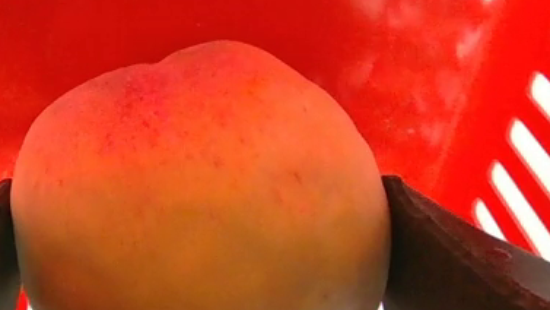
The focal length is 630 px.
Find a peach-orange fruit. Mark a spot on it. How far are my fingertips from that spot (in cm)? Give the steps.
Where the fingertips would meet: pixel (201, 191), depth ≈ 14.9 cm
Peach-orange fruit: pixel (200, 243), depth ≈ 10.5 cm
Forward = object depth - fingertip depth = 10.5 - 14.9 = -4.4 cm
Right of the fingertips ≈ 0.0 cm
Down from the fingertips ≈ 0.3 cm
Distance = √(forward² + right² + down²) = √((-4.4)² + 0.0² + 0.3²) = 4.4 cm
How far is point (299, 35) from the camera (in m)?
0.16
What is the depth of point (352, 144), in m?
0.12
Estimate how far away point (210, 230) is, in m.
0.10
